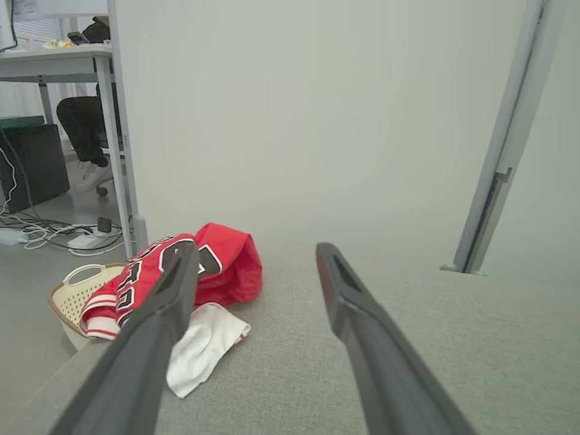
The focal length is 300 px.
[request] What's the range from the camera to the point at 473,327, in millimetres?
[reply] 356 millimetres
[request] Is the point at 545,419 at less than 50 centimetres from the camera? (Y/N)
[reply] Y
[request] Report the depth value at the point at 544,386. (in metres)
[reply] 0.280 metres
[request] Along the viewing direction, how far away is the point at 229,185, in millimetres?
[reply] 882 millimetres
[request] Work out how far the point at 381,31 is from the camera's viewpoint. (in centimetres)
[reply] 69.0 centimetres
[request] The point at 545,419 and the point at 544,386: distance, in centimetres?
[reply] 4.2 centimetres
